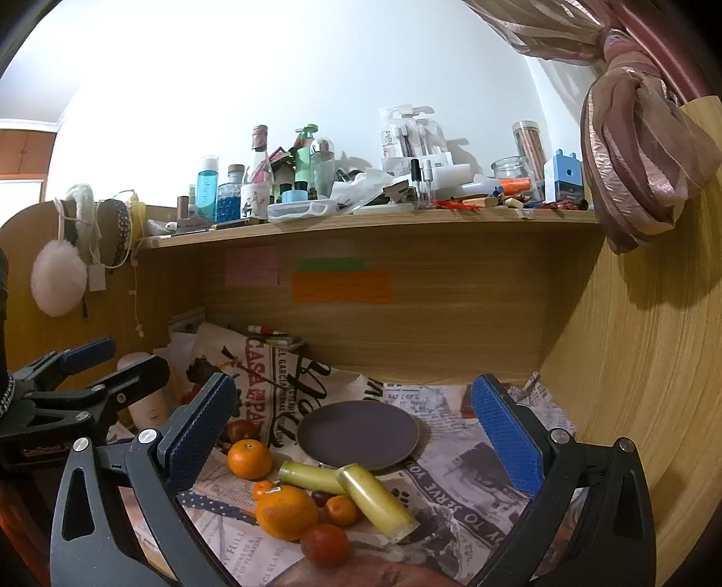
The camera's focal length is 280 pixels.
d_depth(the surface at <179, 393>, the surface at <143, 413>) (metres):
0.098
measured depth of the surface at <413, 298> (metres):
0.521
depth reading for the surface at <331, 379> (metres):
0.514
